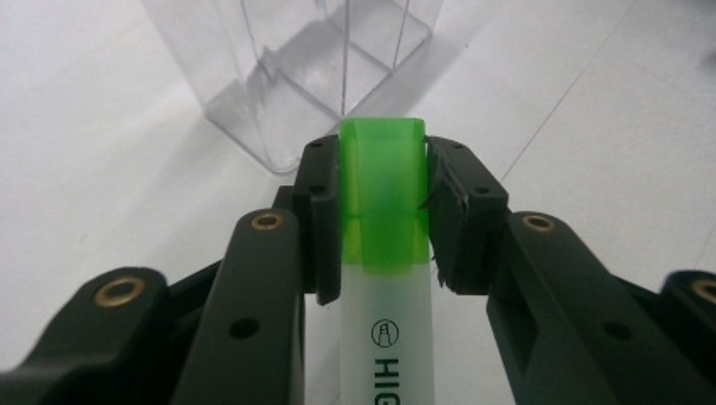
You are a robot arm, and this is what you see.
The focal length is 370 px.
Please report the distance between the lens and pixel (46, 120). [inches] 7.0 in.
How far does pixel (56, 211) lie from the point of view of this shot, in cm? 16.1 cm.
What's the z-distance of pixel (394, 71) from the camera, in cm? 19.9 cm.
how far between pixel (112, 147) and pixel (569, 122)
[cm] 23.1 cm.
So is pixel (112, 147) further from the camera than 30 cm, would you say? No.
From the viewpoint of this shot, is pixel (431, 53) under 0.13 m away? No.
